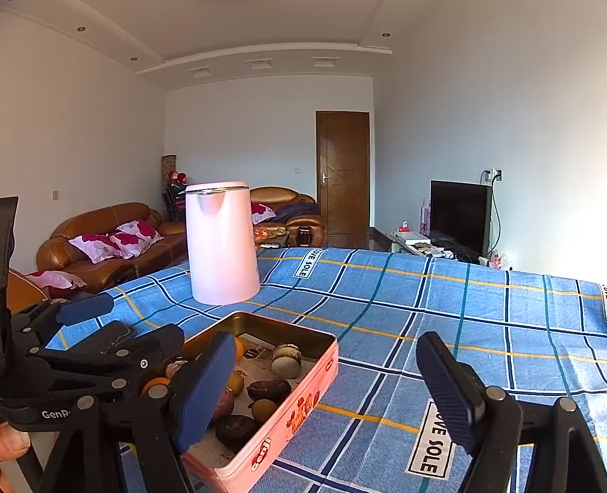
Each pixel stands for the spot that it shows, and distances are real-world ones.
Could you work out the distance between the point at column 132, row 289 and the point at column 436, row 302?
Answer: Best guess: 55.4 cm.
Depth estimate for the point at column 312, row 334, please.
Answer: Looks like 30.4 cm.
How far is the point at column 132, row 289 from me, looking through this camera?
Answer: Around 46.6 cm.
